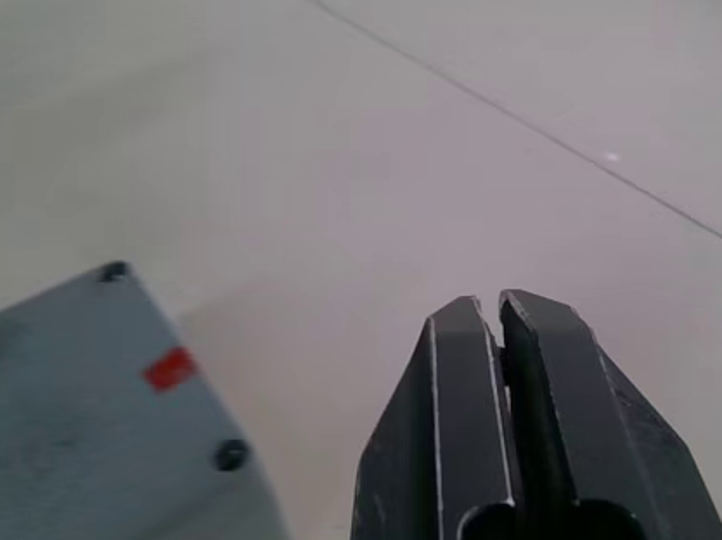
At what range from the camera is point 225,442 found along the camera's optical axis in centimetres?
14.3

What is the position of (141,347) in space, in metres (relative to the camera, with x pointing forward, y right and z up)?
(0.164, -0.051, -0.018)

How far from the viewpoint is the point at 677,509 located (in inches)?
2.26

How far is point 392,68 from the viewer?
1.152ft

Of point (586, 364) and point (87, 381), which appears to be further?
point (87, 381)

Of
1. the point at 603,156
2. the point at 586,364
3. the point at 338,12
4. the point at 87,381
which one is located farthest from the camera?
the point at 338,12

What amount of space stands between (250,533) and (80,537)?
3.5cm

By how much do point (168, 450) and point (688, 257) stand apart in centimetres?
19.3

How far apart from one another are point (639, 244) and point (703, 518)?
207mm

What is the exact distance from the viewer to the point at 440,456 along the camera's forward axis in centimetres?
6.2

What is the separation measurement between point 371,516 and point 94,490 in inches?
3.81

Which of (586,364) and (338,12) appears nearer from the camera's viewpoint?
(586,364)

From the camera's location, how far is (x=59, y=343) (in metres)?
0.166

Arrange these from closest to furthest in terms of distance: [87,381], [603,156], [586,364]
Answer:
[586,364] → [87,381] → [603,156]

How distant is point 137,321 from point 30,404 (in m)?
0.029

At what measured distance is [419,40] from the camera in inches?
14.49

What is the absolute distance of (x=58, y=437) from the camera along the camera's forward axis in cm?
14.9

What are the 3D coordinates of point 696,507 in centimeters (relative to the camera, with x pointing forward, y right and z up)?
(5.8, 3.0, -2.2)

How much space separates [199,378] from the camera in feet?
0.511

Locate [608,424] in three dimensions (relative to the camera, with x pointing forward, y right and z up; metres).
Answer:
(0.063, 0.024, -0.015)

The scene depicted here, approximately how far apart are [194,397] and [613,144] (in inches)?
8.61

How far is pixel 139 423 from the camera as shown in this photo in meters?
0.149

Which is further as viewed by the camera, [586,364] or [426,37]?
[426,37]
